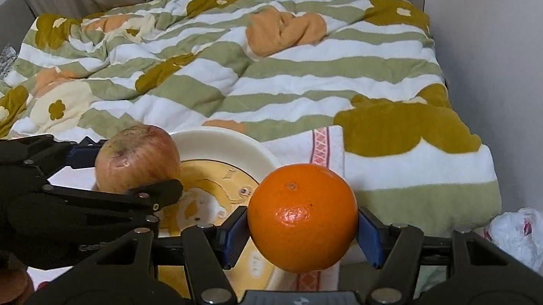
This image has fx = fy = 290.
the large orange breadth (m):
0.048
